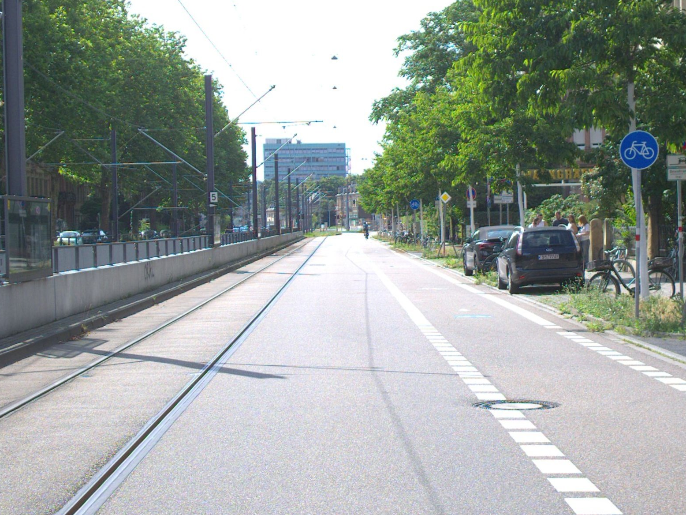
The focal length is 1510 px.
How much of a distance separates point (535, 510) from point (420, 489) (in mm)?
937

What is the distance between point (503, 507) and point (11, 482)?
3.00m

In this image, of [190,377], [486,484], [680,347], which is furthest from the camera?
[680,347]

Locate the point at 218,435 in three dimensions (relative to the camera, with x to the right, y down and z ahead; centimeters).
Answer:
(-93, 132, 1123)

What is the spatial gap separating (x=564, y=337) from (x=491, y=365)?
14.9 ft

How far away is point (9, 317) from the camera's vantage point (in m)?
19.7

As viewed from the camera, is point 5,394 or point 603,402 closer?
point 603,402

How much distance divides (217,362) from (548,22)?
986 cm

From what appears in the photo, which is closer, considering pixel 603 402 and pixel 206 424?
pixel 206 424

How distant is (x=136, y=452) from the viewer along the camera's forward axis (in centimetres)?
1046

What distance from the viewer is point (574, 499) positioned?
8.65m

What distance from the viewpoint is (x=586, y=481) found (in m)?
9.27

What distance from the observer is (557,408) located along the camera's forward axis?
1317cm

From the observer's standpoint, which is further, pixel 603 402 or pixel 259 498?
pixel 603 402

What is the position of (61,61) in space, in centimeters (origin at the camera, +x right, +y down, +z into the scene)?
(-1415, -979, 7588)

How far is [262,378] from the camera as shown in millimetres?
15604

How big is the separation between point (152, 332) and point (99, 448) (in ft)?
39.5

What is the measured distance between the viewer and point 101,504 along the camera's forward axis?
27.6 ft

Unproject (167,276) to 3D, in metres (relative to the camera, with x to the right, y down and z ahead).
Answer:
(-4.26, 0.46, 36.68)

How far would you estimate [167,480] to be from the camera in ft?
30.4

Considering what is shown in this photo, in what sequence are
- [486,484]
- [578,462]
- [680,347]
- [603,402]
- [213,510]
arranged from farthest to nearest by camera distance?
[680,347], [603,402], [578,462], [486,484], [213,510]

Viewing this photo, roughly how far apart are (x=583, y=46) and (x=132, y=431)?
1443 centimetres

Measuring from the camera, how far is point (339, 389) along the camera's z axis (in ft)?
47.8
